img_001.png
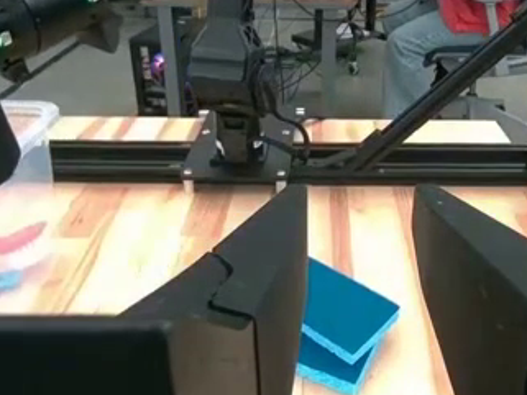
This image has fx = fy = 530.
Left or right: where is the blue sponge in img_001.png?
right
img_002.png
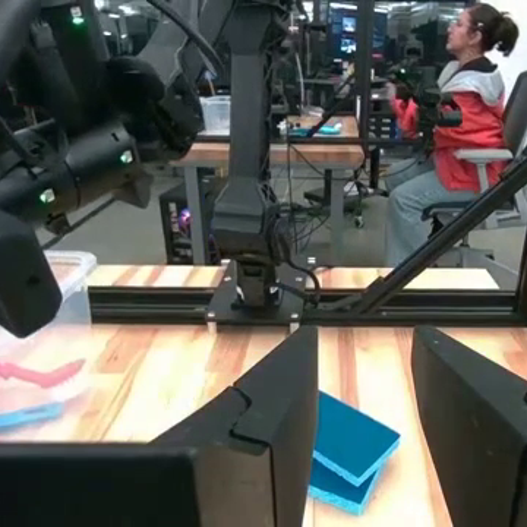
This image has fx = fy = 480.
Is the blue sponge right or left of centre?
right
